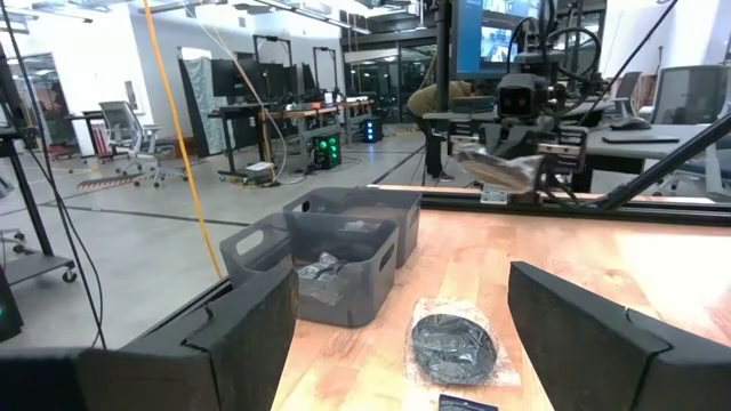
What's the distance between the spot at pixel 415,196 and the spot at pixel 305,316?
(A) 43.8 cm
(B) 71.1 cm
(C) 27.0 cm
C
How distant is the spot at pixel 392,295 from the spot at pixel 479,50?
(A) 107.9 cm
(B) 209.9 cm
A
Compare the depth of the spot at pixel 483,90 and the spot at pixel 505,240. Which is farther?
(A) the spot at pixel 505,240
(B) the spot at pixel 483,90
B
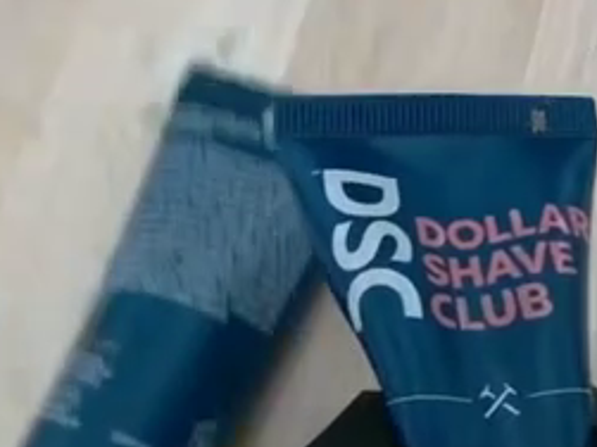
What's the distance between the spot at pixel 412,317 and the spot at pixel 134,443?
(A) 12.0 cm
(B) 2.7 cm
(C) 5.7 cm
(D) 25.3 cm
C
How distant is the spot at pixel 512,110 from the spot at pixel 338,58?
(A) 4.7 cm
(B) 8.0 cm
B
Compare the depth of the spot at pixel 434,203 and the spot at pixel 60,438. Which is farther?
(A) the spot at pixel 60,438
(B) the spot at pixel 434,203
A
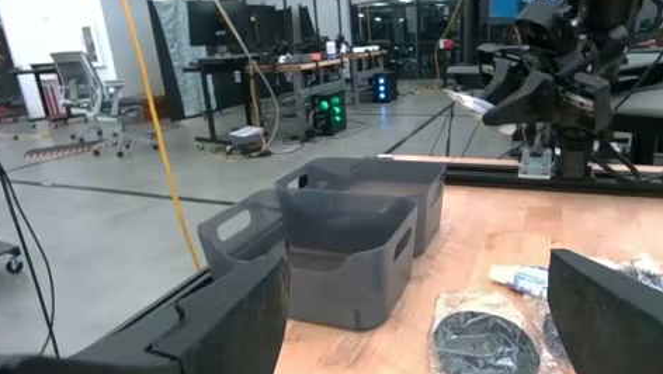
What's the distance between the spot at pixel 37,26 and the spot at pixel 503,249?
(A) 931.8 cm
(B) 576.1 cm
B
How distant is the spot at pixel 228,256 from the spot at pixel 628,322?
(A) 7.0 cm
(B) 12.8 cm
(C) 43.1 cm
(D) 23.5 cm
C
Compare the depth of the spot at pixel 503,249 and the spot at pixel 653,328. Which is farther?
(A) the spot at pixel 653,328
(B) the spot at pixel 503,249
B
